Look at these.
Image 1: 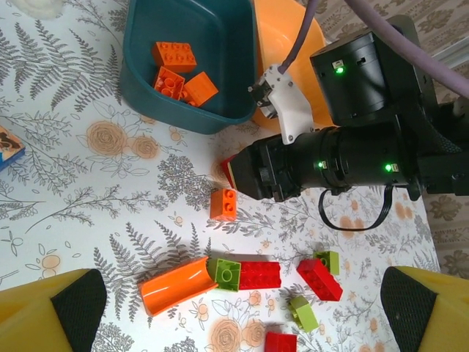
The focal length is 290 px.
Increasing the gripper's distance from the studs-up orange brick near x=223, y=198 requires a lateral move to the right.
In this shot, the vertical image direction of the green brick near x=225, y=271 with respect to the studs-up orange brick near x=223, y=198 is down.
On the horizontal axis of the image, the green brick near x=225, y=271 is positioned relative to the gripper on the left.
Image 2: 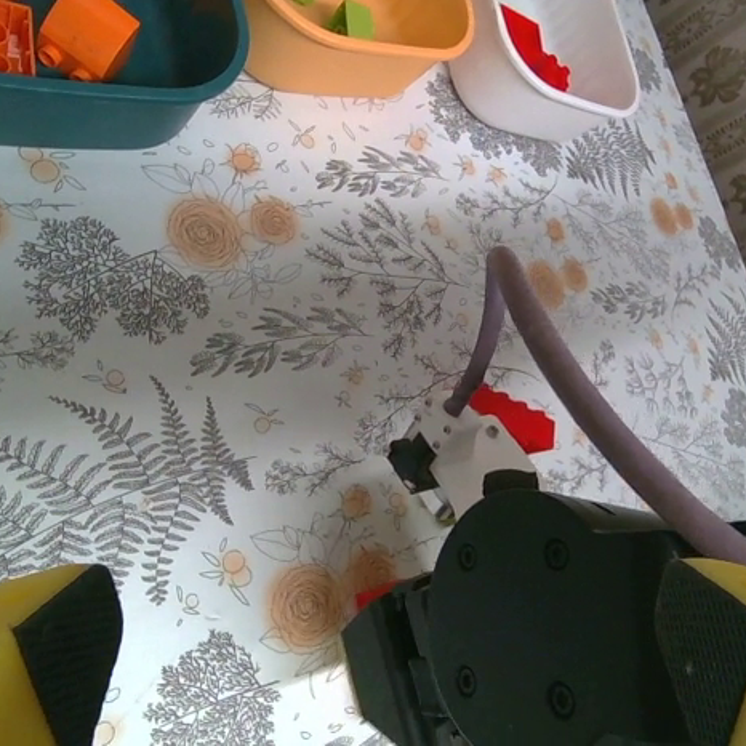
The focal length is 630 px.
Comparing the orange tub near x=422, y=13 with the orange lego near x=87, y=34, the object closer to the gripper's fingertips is the orange lego.
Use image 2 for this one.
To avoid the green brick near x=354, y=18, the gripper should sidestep right.
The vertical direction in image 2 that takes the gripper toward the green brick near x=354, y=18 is up.
